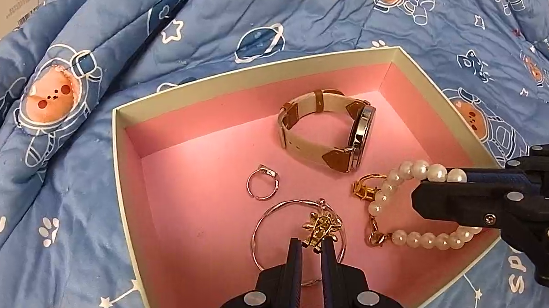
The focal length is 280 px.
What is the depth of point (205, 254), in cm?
13.8
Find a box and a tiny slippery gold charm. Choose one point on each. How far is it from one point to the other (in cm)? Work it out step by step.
Box: at (188, 145), depth ~ 16.7 cm
Tiny slippery gold charm: at (325, 223), depth ~ 15.9 cm
Difference in the image plane ~ 9.9 cm
Depth difference = 16.7 - 15.9 = 0.8 cm
Distance = sqrt(difference in the image plane**2 + depth difference**2) = sqrt(9.9**2 + 0.8**2) = 9.9 cm
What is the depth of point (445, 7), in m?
0.28
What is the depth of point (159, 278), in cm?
10.8
